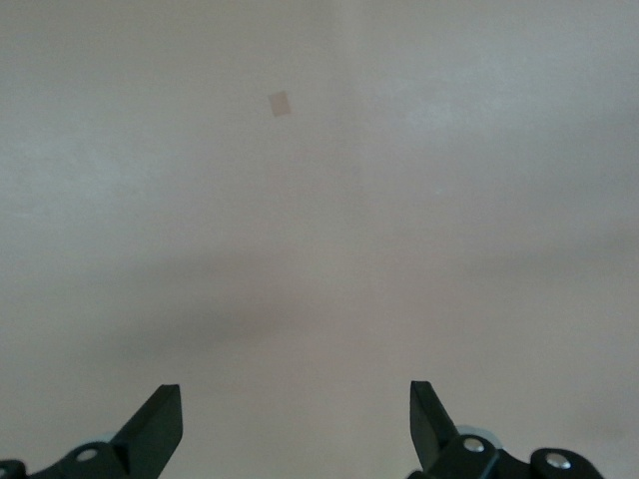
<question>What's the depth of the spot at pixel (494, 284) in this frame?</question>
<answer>0.557 m.</answer>
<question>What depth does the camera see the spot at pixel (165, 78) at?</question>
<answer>0.505 m.</answer>
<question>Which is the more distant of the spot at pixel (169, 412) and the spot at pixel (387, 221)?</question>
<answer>The spot at pixel (387, 221).</answer>
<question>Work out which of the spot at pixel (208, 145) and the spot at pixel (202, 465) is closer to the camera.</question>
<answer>The spot at pixel (208, 145).</answer>
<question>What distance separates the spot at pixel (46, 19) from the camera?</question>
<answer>0.492 m.</answer>
